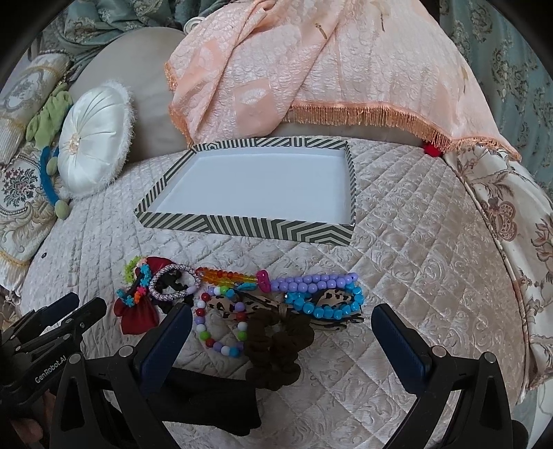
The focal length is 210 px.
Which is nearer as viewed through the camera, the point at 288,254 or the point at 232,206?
the point at 288,254

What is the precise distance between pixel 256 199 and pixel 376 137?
0.373 meters

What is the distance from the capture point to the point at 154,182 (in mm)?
415

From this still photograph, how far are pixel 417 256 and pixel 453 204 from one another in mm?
176

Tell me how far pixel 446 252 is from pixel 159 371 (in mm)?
316

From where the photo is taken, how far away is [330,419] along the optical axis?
132 mm

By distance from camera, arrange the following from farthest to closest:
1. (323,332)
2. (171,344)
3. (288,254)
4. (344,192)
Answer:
(344,192)
(288,254)
(323,332)
(171,344)

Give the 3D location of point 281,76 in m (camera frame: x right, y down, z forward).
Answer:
(0.006, -0.362, 0.354)

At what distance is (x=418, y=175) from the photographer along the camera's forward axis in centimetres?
33.4

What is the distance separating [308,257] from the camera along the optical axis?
243 millimetres

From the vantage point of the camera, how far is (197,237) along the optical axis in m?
0.283

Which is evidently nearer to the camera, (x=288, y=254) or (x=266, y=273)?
(x=266, y=273)

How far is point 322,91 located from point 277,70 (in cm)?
11.0

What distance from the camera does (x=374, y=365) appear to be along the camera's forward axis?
0.156m

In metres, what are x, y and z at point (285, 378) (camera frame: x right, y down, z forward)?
(0.006, 0.104, 0.143)

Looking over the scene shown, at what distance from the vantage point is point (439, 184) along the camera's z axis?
322 mm

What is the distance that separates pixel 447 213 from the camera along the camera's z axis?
0.268 m
